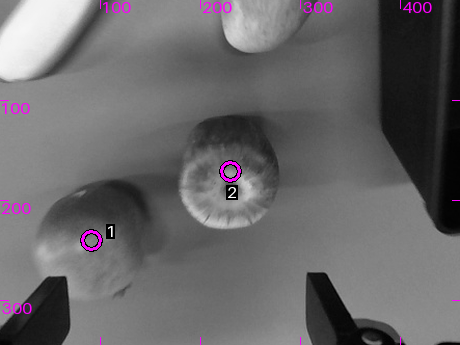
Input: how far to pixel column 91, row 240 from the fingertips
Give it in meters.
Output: 0.13
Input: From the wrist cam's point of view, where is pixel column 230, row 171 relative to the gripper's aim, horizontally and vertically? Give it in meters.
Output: right by 0.02 / up by 0.03
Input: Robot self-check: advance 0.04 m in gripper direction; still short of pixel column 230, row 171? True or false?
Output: true
